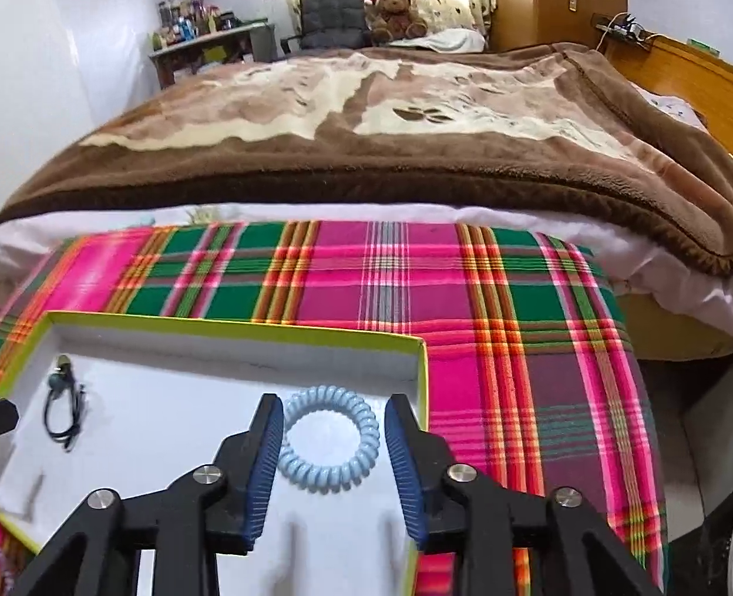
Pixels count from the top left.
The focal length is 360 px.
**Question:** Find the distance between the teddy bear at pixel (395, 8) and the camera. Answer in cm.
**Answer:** 171.4cm.

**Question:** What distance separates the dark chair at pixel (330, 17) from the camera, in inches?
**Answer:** 69.4in.

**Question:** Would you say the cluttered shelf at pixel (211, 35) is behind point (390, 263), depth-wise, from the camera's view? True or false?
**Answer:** True.

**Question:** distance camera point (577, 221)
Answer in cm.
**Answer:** 37.0cm.

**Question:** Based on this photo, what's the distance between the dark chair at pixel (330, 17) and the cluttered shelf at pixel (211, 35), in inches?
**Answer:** 29.5in.

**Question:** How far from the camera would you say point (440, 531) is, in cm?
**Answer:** 6.4cm.

